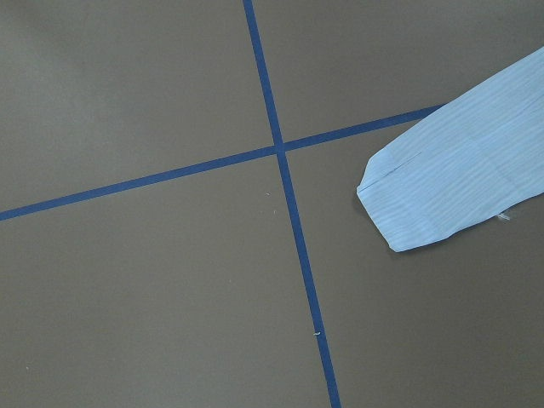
3D dist the surface at <225, 385> to the surface at <161, 129>: 0.30 meters.
the surface at <161, 129> camera distance: 0.46 meters.
viewer distance to the surface at <107, 112>: 0.47 meters.
